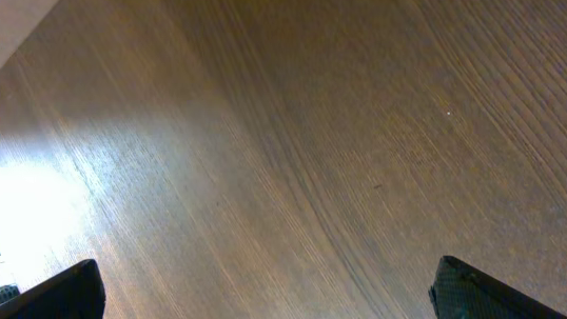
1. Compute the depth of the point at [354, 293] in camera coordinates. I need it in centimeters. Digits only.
30.6
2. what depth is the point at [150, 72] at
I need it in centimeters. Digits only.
35.5
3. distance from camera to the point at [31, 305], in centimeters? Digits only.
6.7
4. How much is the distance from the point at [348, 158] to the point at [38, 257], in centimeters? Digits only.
40.9
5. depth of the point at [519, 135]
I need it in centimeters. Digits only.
26.2
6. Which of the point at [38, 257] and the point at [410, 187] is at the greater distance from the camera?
point at [38, 257]
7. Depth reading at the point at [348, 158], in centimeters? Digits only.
30.0
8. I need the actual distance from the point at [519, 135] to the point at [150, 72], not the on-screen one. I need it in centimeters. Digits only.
34.1
